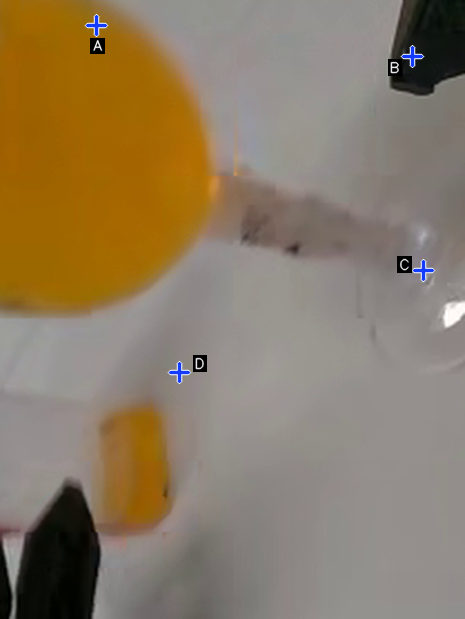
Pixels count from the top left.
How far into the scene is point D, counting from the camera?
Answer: 15 in.
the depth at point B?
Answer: 4 in.
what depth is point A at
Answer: 7 in.
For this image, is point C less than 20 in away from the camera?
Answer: Yes.
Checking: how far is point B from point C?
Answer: 6 in.
